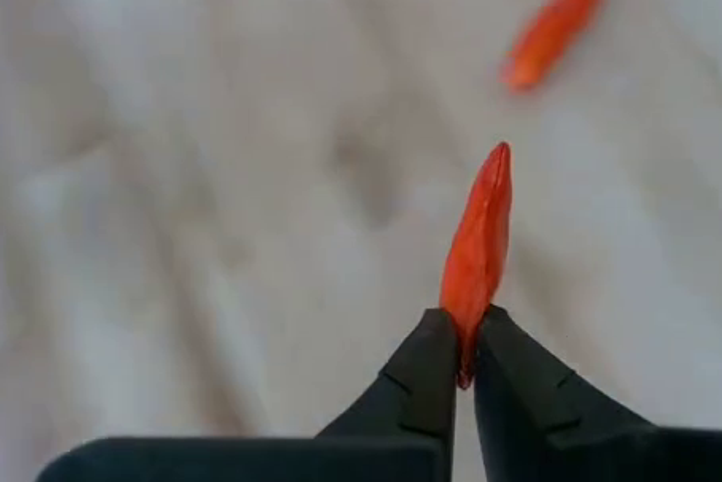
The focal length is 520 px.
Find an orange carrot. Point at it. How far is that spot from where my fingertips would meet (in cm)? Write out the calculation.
Where the fingertips would meet: at (464, 336), depth ≈ 11.0 cm
Orange carrot: at (563, 18), depth ≈ 16.5 cm
Ahead = object depth − fingertip depth = 16.5 − 11.0 = 5.5 cm
Right of the fingertips ≈ 3.7 cm
Down from the fingertips ≈ -9.3 cm
Straight-line distance = √(ahead² + right² + down²) = √(5.5² + 3.7² + (-9.3)²) = 11.4 cm
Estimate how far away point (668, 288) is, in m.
0.150
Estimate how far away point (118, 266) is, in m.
0.166
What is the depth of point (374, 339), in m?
0.154
